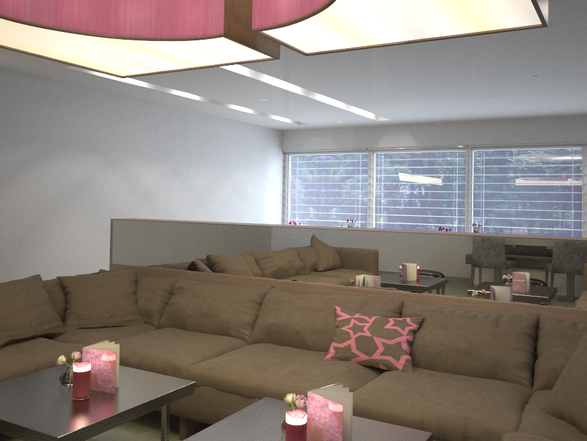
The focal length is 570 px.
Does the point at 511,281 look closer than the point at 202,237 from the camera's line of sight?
Yes

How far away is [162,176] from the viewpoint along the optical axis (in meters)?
8.28

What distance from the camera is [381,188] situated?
1019 cm

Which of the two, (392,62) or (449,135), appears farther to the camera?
(449,135)

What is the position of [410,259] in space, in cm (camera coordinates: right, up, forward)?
(63, -21, 308)

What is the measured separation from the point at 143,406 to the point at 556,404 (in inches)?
59.2

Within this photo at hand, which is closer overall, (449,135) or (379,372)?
(379,372)

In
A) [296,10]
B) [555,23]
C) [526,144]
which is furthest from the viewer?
[526,144]

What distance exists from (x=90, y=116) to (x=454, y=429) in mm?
6251

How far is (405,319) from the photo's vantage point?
2750 millimetres

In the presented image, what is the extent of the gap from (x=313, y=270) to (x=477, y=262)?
950 millimetres

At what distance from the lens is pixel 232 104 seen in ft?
26.4

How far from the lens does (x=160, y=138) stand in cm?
820

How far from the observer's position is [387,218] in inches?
400

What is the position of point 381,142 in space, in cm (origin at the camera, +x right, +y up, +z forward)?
(154, 137, 1000)

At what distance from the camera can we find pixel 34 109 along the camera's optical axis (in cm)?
648

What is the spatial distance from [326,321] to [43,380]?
1308 millimetres

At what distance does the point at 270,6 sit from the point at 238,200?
757cm

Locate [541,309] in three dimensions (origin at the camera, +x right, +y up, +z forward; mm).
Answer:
(1188, -424, 2749)

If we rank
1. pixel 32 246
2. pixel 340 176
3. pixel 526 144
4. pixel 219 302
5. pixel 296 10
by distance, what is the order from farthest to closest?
pixel 340 176
pixel 526 144
pixel 32 246
pixel 219 302
pixel 296 10

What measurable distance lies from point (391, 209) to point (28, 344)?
25.4ft

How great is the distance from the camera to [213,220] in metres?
9.32

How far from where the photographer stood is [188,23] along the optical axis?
2604mm
